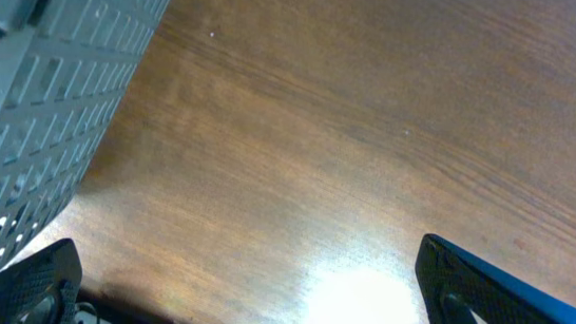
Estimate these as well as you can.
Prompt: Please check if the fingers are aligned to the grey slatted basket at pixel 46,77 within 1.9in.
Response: no

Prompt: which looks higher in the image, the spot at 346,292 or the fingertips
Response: the fingertips

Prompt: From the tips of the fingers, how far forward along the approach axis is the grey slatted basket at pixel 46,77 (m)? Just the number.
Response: 0.105

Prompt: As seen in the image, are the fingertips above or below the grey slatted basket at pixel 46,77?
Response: below

